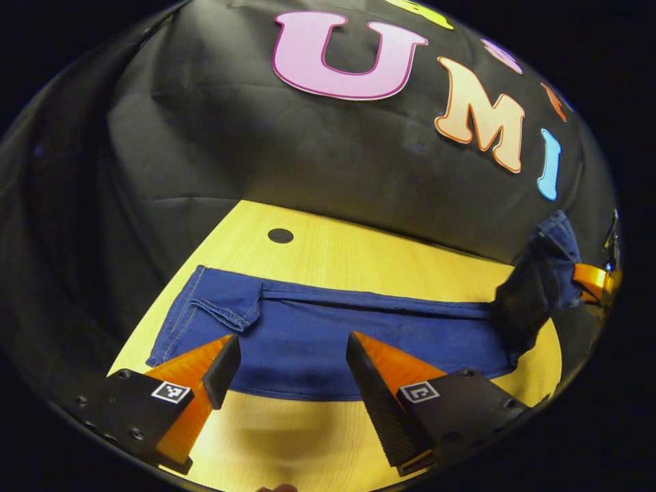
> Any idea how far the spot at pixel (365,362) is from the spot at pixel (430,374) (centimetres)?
4 cm
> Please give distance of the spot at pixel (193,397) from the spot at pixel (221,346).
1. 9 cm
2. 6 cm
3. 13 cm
2
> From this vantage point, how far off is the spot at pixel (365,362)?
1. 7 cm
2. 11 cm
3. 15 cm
2
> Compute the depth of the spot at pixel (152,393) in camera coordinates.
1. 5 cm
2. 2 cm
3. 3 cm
1
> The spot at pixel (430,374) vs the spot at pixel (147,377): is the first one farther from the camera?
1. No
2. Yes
2
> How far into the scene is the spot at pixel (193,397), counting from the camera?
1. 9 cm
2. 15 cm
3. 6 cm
3
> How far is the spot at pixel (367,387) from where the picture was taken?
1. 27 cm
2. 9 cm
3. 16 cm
2
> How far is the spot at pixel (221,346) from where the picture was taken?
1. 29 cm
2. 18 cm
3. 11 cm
3
